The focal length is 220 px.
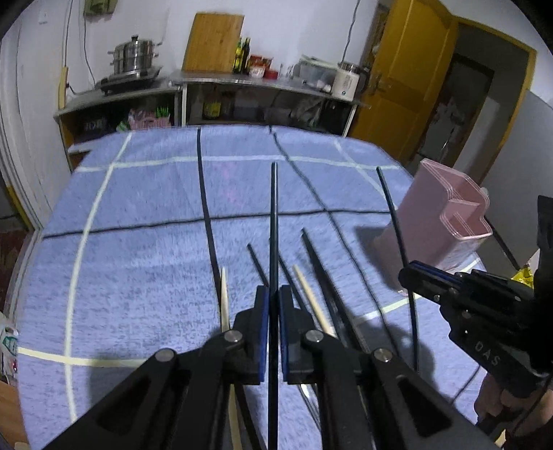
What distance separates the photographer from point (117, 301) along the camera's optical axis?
0.162 meters

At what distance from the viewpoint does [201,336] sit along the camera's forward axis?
165 mm

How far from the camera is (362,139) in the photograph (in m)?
1.507

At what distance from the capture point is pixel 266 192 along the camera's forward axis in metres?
0.323

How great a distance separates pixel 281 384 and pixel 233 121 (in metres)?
1.508

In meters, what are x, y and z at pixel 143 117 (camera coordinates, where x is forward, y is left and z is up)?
(0.887, 0.670, 0.558)

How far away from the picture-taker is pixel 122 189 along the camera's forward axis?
0.266 m

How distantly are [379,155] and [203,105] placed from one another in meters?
1.152

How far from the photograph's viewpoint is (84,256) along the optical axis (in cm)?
17.9

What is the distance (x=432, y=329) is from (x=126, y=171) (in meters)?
0.500

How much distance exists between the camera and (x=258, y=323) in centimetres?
8.5

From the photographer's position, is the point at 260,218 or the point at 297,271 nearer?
the point at 297,271

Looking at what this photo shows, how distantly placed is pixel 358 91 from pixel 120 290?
149.1cm

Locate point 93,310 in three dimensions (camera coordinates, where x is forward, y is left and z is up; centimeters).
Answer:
(14.6, 17.3, -7.9)

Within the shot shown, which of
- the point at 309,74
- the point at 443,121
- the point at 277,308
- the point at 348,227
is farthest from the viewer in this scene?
the point at 443,121

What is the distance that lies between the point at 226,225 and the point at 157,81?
3.708 ft

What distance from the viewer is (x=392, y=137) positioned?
1.582 meters

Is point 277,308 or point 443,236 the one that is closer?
point 277,308

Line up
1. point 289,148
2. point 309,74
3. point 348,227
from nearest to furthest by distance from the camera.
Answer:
point 348,227
point 289,148
point 309,74

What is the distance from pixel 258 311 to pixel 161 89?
1.112 m

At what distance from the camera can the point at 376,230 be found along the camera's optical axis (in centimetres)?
31.6

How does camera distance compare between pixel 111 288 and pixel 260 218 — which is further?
pixel 260 218

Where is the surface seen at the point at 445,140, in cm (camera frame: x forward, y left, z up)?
(288.3, -297.7, 153.0)
